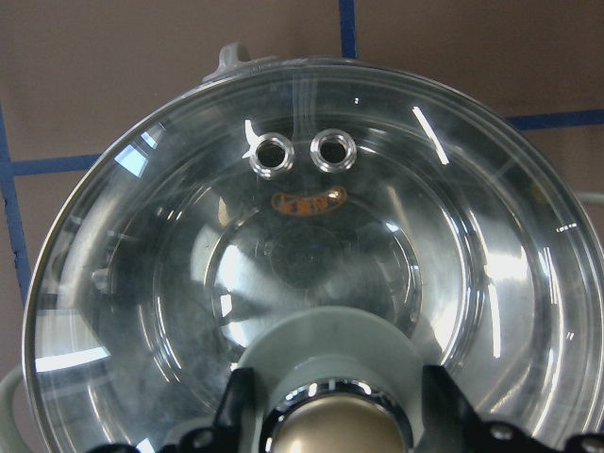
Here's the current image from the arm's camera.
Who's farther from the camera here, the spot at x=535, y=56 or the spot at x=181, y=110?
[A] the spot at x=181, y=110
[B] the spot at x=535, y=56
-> B
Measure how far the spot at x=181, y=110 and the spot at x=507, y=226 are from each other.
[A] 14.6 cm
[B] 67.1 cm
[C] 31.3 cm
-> A
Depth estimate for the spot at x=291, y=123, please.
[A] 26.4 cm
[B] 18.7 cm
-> B
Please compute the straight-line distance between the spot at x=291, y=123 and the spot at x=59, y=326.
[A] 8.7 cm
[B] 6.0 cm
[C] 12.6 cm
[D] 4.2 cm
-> C
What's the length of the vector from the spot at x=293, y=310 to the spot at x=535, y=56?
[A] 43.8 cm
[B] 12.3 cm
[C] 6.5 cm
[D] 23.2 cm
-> D
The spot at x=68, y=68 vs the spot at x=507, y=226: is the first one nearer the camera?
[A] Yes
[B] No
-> B
